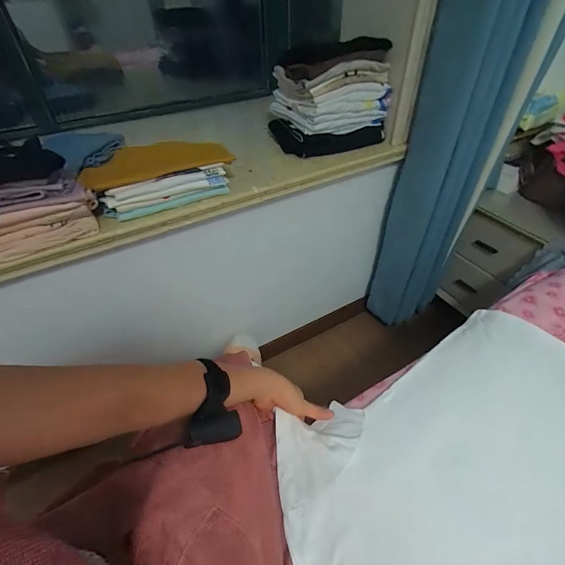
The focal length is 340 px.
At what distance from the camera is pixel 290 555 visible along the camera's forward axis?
453 mm

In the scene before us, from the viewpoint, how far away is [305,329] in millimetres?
1310

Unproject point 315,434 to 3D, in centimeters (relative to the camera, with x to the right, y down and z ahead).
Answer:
(5.4, 25.0, 56.0)

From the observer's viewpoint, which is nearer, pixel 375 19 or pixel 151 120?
pixel 375 19

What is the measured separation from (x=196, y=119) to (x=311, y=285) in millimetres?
730

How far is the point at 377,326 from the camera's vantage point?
1.37 m

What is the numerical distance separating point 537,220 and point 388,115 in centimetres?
61.0

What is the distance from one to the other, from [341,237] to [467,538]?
0.93m

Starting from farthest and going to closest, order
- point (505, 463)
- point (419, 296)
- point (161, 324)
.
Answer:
point (419, 296), point (161, 324), point (505, 463)

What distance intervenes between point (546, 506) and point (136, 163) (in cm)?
106.9

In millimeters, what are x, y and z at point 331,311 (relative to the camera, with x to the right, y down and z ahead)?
(193, 115, 1349)

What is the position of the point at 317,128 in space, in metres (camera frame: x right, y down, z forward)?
(0.087, -0.386, 0.852)

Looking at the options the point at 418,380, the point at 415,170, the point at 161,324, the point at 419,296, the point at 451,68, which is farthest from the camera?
the point at 419,296

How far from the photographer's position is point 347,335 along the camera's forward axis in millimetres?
1348

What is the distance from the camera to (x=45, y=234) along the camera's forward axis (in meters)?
0.62

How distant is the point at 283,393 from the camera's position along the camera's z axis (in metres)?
0.53

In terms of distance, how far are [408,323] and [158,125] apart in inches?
46.20

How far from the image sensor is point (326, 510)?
0.48 meters

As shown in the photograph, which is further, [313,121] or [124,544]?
[313,121]

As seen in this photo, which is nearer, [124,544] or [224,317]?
[124,544]

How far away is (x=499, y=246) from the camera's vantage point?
1093 millimetres

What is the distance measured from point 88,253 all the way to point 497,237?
1.15 meters

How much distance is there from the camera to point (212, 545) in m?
0.35
